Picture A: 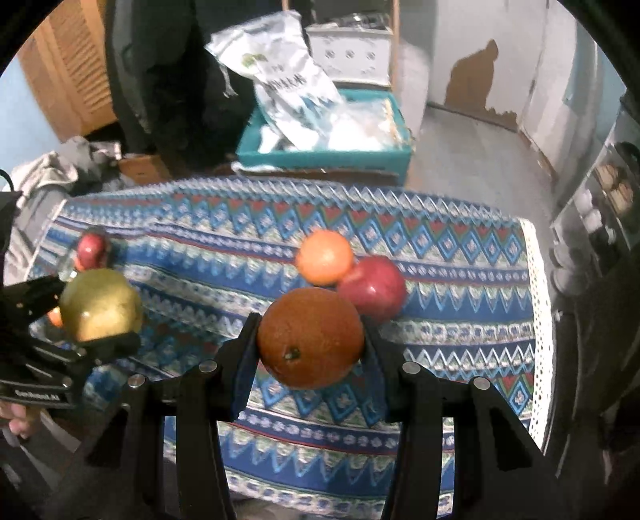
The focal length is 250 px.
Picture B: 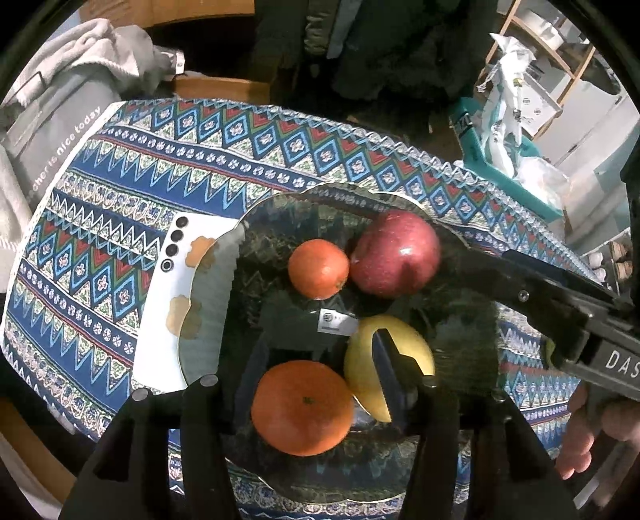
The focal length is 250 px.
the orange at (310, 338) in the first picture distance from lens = 8.6 cm.
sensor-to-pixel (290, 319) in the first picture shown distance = 9.1 cm.
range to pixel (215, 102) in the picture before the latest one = 51.9 cm.
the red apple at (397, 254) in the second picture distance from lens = 15.9 cm.
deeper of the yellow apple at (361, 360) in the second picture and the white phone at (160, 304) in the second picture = The white phone.
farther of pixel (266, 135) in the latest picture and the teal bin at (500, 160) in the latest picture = The teal bin at (500, 160) in the latest picture.
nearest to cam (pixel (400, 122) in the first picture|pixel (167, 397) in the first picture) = Pixel (167, 397) in the first picture.
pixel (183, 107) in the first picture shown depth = 48.3 cm.
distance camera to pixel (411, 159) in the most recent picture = 26.0 cm.
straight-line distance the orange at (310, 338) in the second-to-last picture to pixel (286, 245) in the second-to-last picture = 24.3 cm.
